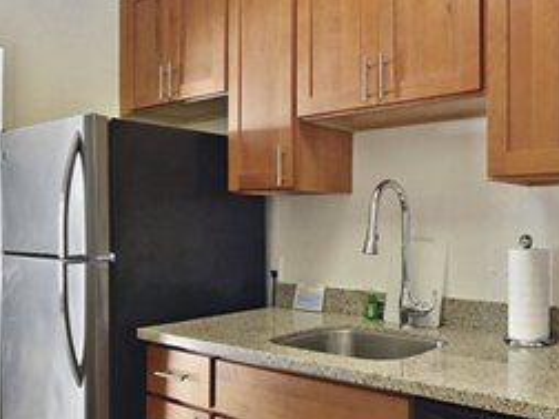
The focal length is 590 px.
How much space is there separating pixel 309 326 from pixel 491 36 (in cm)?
121

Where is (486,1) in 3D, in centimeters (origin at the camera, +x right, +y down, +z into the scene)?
(59, -59, 160)

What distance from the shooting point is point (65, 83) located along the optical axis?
3103mm

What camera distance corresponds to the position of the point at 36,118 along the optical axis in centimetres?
301

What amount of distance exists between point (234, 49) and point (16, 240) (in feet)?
3.76

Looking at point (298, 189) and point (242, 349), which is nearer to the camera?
point (242, 349)

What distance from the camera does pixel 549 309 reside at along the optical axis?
1654 millimetres

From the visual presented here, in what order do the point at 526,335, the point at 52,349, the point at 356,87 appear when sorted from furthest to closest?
the point at 52,349
the point at 356,87
the point at 526,335

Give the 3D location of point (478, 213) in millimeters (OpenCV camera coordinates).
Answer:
(697, 15, 1969)

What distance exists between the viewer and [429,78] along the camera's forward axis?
5.66 ft

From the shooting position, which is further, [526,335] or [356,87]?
[356,87]

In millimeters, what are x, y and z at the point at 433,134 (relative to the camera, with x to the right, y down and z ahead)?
(575, -280, 2120)

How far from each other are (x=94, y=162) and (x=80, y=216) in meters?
0.19

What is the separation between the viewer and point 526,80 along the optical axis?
4.93 ft

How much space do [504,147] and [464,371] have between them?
0.62m

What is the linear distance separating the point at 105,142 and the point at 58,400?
0.95 m

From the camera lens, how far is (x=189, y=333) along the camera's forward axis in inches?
82.4

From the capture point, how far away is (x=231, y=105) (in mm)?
2401

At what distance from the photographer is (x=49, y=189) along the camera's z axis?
241 cm

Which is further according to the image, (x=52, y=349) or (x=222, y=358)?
(x=52, y=349)

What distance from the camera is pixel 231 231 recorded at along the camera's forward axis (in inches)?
102

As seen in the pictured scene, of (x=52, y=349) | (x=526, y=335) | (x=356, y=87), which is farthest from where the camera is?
(x=52, y=349)

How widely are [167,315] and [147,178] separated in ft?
1.71
